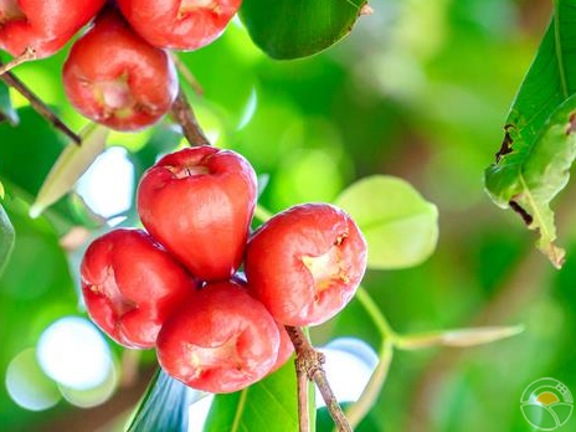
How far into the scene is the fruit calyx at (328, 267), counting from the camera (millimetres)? 559 millimetres
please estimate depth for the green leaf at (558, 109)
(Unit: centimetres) 51.7 centimetres
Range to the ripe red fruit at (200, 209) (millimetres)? 551 millimetres
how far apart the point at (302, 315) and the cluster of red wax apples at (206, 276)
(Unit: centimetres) 4.0 centimetres
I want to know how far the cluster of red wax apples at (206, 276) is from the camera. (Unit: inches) 22.0 inches
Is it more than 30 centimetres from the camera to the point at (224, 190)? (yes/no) yes
